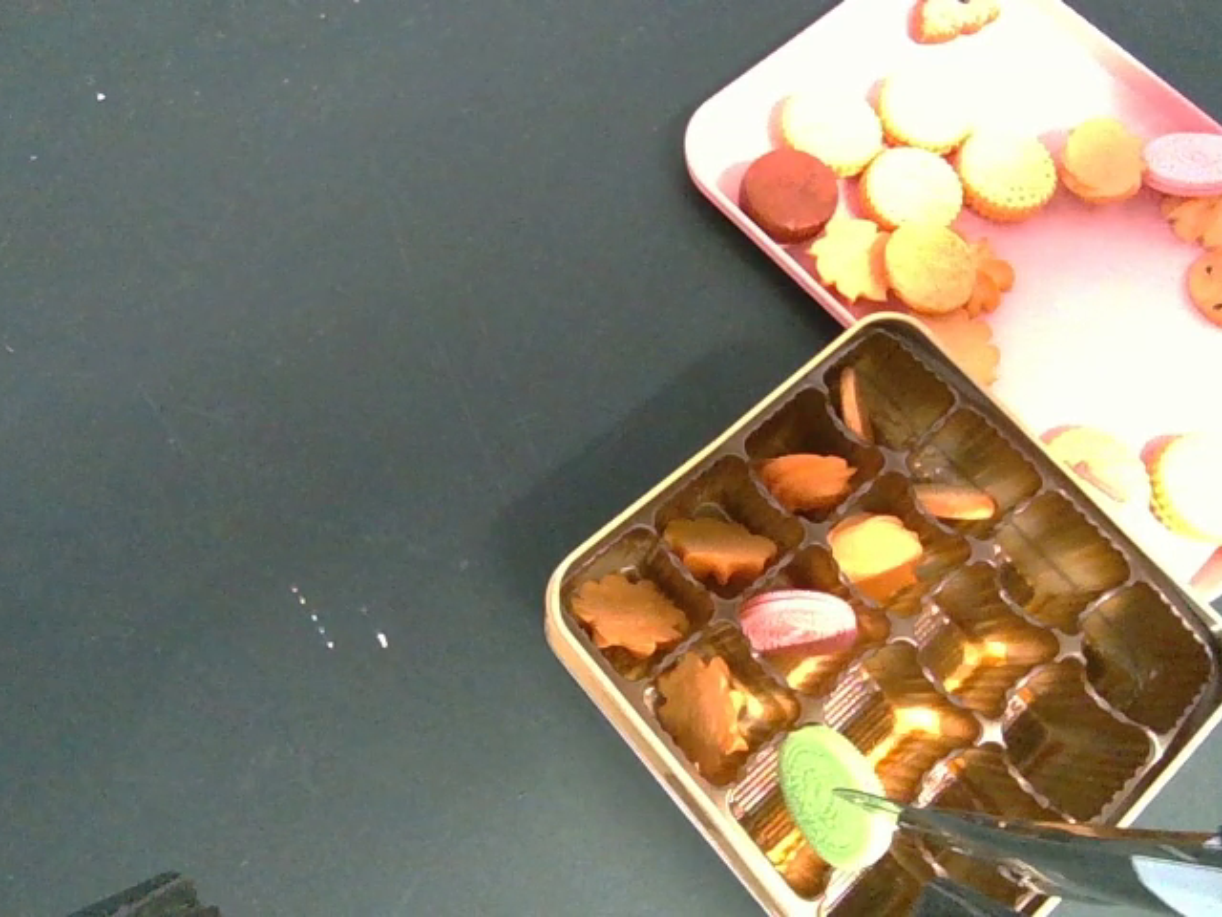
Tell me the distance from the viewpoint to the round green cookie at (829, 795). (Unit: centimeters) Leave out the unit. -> 25.7
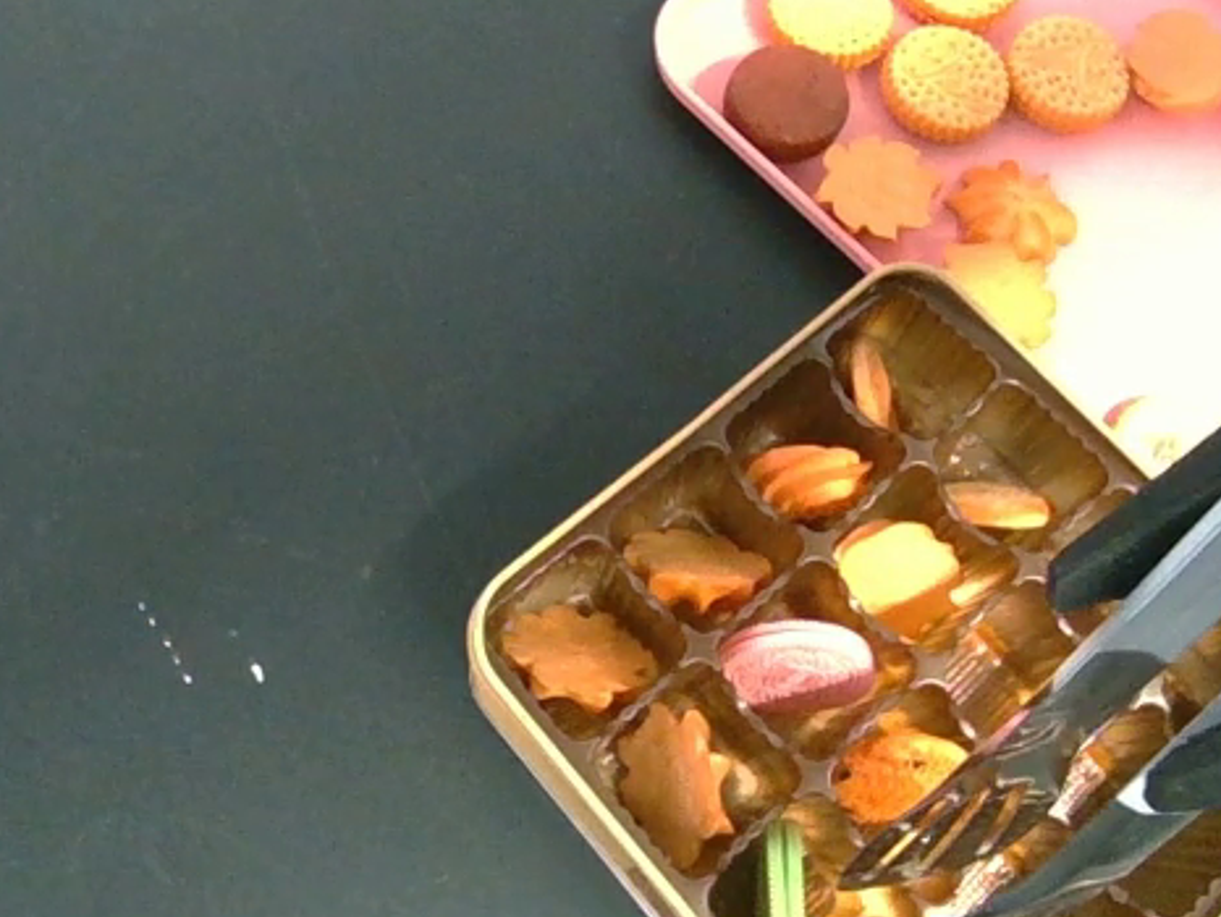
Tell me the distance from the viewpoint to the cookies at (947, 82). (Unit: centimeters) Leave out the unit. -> 41.6
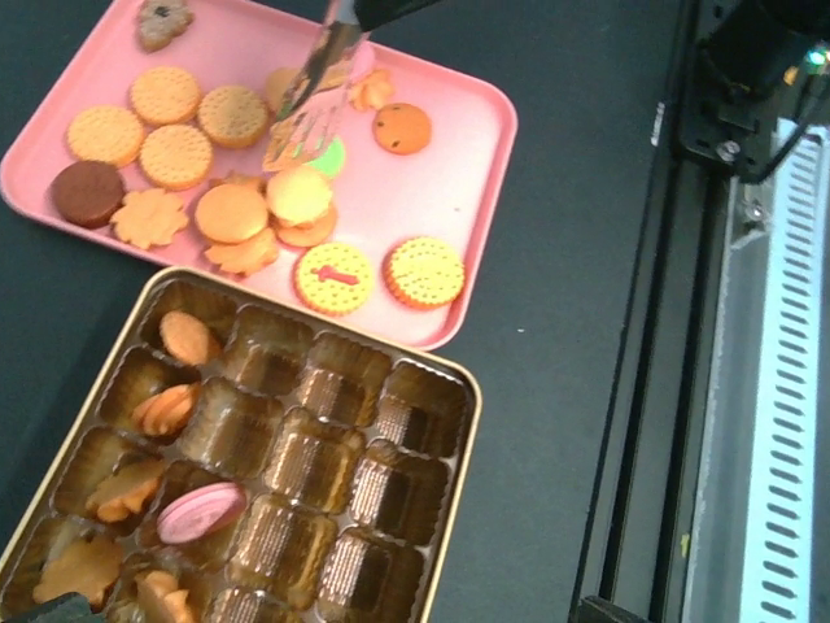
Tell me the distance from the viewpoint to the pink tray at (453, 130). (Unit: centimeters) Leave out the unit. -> 40.7
